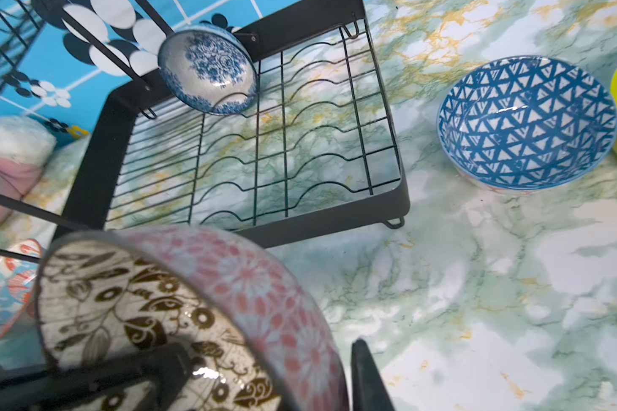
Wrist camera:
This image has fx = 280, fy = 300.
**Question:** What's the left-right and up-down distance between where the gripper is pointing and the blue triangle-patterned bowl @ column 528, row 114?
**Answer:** 7 inches right, 1 inch up

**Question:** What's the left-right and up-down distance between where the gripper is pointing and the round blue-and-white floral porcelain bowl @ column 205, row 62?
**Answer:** 6 inches left, 3 inches up

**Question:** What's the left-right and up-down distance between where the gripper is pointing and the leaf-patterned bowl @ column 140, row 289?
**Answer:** 3 inches left, 0 inches up

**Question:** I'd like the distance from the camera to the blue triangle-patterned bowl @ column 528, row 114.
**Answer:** about 10 inches

